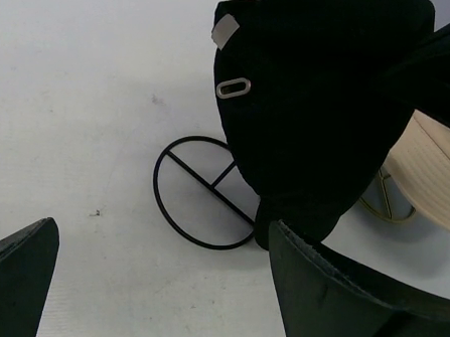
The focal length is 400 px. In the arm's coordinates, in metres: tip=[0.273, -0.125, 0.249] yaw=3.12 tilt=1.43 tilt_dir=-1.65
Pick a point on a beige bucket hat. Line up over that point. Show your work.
Beige bucket hat: pixel (447, 176)
Spot straight below the gripper: (62, 328)
Offset right in the picture ≈ 0.364 m
Offset up in the picture ≈ 0.167 m
Picture right, in the arm's axes = (cos(yaw), sin(yaw)) = (cos(3.12), sin(3.12)) = (-1.000, 0.022)
Picture up, in the arm's axes = (-sin(yaw), cos(yaw)) = (-0.022, -1.000)
Move = offset right × picture right + offset up × picture up = 0.364 × (-1.000, 0.022) + 0.167 × (-0.022, -1.000) = (-0.368, -0.159) m
Target = tip + move = (0.273, -0.125) + (-0.368, -0.159) = (-0.095, -0.284) m
Length of the move = √((-0.368)² + (-0.159)²) = 0.401 m
Lined up to begin with (within 0.02 m)? 0.401 ≥ 0.02, so no
